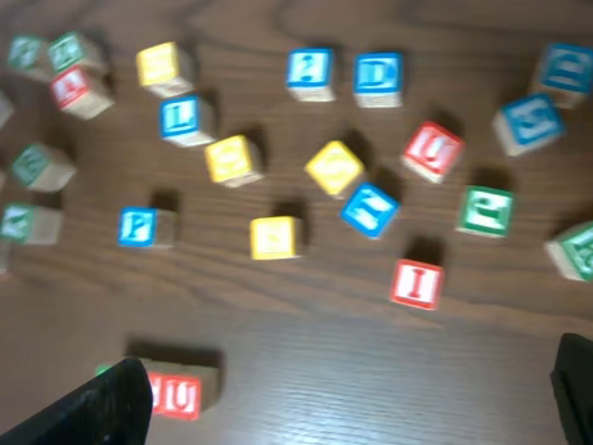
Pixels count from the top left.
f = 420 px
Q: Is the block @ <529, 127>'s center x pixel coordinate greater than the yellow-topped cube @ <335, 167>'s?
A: yes
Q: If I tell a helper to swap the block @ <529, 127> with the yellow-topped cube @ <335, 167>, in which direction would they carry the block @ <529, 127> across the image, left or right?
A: left
